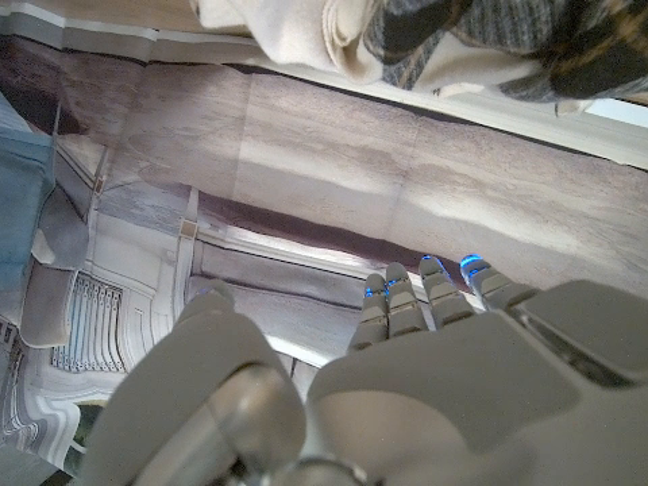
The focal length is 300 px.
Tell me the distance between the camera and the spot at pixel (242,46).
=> 17.0 inches
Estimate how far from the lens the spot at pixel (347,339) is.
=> 19.7 inches
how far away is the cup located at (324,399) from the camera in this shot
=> I can't tell, because I don't see any cup.
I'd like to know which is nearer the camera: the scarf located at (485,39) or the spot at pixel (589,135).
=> the scarf located at (485,39)
